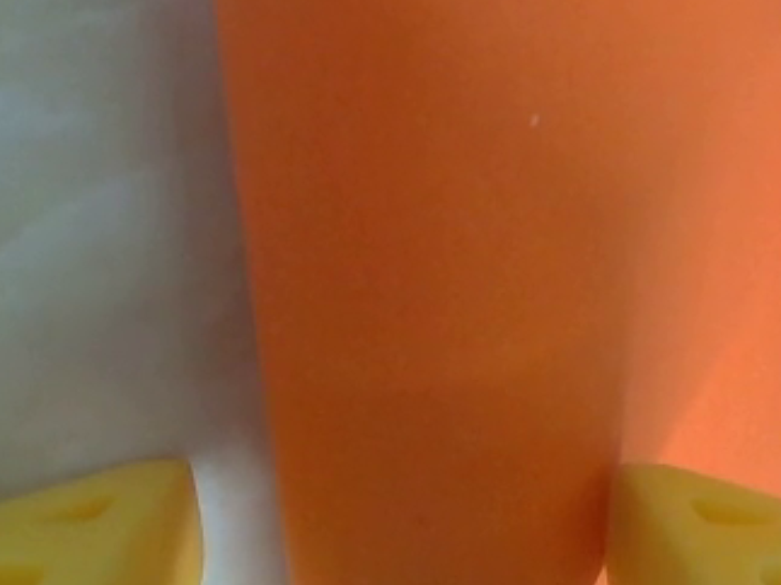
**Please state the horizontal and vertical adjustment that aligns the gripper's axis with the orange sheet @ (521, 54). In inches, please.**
The gripper should go 0.4 inches right and 1.6 inches up.

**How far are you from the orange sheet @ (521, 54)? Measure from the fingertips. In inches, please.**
Looks like 1.8 inches.

